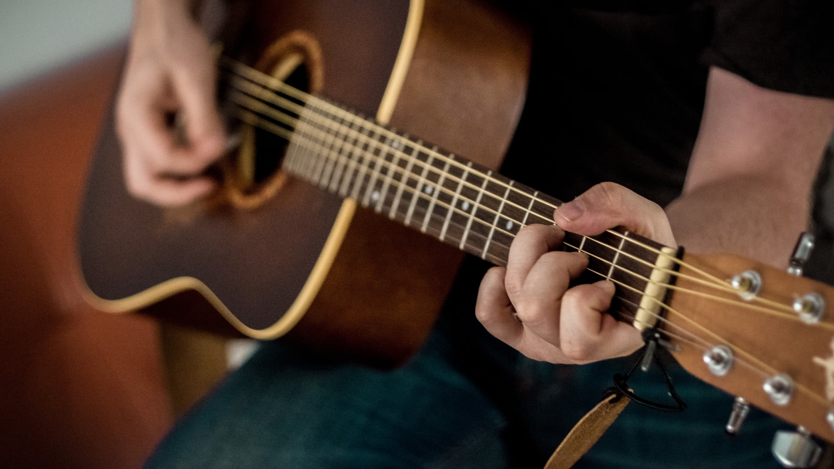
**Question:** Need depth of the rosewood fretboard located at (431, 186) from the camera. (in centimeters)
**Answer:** I'd estimate 67.9 centimeters.

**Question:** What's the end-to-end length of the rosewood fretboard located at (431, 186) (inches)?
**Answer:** Roughly 16.5 inches at its longest.

